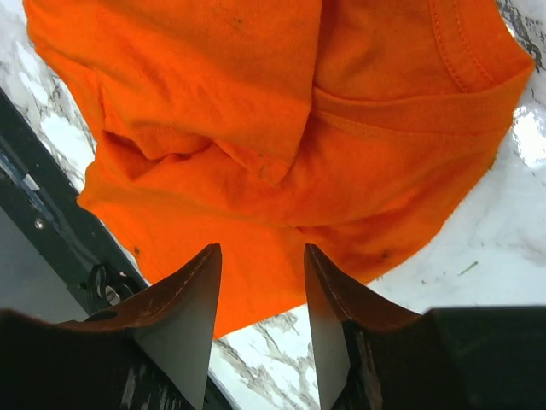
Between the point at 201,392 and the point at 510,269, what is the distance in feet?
0.523

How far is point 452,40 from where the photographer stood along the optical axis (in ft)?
0.411

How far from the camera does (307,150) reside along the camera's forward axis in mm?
173

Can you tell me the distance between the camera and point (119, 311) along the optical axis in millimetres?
78

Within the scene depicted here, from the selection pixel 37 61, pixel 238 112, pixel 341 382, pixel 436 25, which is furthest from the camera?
pixel 37 61

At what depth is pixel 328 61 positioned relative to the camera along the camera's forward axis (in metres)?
0.128

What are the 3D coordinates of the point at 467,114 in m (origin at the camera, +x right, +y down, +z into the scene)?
(0.075, -0.036, 0.130)

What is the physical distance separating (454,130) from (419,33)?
0.040m

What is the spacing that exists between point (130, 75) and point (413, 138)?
0.442ft

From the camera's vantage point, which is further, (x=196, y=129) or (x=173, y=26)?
(x=196, y=129)

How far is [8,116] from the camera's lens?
0.888 ft

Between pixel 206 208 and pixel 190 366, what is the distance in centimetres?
12.2

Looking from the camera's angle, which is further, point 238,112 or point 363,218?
point 363,218

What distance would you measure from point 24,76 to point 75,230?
136 millimetres

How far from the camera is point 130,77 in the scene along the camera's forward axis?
16.0 centimetres

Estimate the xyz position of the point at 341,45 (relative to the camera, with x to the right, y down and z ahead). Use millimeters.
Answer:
(25, -61, 126)

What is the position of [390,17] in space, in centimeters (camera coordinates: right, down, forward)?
(4.2, -6.9, 12.1)

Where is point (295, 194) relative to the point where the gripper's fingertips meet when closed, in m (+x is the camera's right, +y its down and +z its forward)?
(0.017, -0.026, 0.034)

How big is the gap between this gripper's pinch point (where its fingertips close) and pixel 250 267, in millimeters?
93

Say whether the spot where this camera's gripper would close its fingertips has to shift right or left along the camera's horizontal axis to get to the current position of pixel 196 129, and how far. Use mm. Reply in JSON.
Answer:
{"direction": "left", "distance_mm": 32}

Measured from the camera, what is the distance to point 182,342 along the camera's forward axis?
88 mm

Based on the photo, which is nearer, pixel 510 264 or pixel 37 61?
pixel 510 264

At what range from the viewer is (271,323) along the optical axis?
0.866 ft

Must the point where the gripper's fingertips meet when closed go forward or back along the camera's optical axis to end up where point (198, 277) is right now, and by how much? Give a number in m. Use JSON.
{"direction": "back", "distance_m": 0.044}

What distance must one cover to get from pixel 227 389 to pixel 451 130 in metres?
0.324

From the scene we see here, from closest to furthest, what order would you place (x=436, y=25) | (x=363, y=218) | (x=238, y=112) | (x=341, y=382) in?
(x=341, y=382)
(x=436, y=25)
(x=238, y=112)
(x=363, y=218)

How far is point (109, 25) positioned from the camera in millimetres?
156
